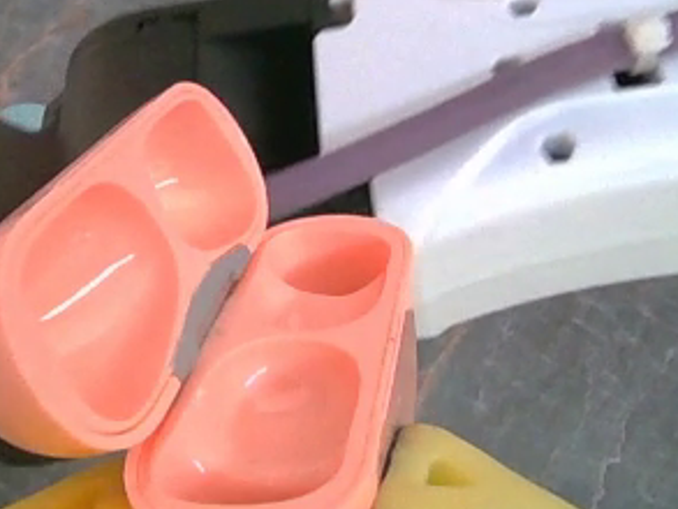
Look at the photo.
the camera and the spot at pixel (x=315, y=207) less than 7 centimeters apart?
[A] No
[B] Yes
A
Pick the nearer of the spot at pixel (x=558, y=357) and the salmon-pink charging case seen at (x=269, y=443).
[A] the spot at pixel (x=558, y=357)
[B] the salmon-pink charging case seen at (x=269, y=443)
B
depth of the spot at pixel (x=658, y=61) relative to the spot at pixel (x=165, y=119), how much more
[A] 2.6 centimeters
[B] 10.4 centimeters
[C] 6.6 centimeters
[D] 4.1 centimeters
C
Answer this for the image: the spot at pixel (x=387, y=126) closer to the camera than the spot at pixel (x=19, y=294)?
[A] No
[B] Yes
A
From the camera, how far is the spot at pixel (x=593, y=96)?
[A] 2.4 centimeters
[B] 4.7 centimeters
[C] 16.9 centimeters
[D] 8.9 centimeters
C
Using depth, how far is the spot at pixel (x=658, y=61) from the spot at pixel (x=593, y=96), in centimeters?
1.4 centimeters
